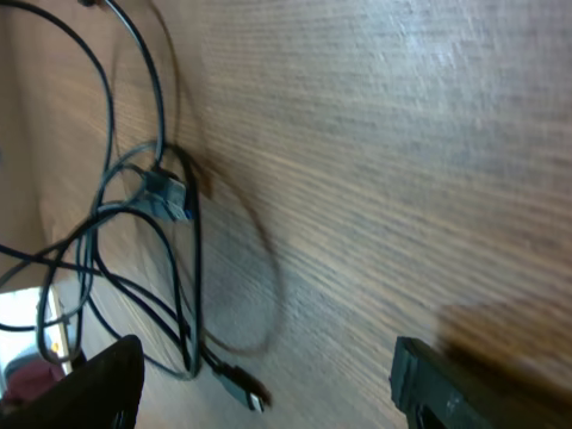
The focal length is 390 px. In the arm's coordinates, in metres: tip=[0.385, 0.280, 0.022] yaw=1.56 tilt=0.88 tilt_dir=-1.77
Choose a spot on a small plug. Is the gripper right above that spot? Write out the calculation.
Small plug: at (242, 385)
Where the gripper would land: (362, 309)
Error right in the image ≈ -0.068 m
Error up in the image ≈ -0.074 m
Image right, in the arm's axes = (cos(yaw), sin(yaw)) = (cos(1.56), sin(1.56)) = (0.011, 1.000)
Image up, in the arm's axes = (-sin(yaw), cos(yaw)) = (-1.000, 0.011)
Move = error right × image right + error up × image up = -0.068 × (0.011, 1.000) + (-0.074) × (-1.000, 0.011) = (0.073, -0.069) m
Goal = tip + move = (0.385, 0.280) + (0.073, -0.069) = (0.458, 0.211) m
Distance to move = √(0.073² + (-0.069)²) = 0.100 m
Lined up (within 0.02 m)? 0.100 ≥ 0.02, so no
